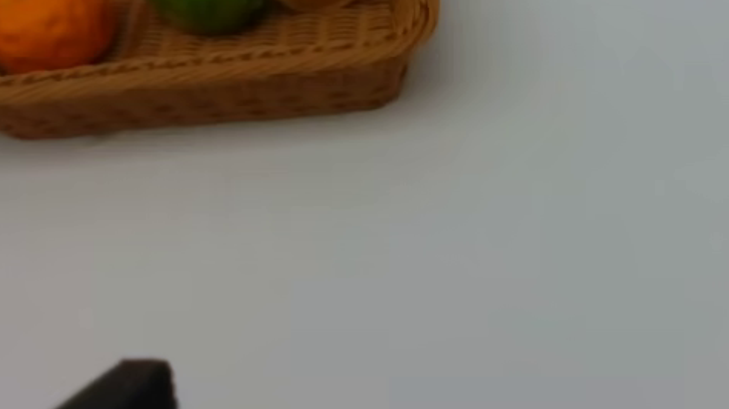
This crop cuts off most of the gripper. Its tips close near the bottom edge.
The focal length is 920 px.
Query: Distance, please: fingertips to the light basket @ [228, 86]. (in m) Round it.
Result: Approx. 0.42 m.
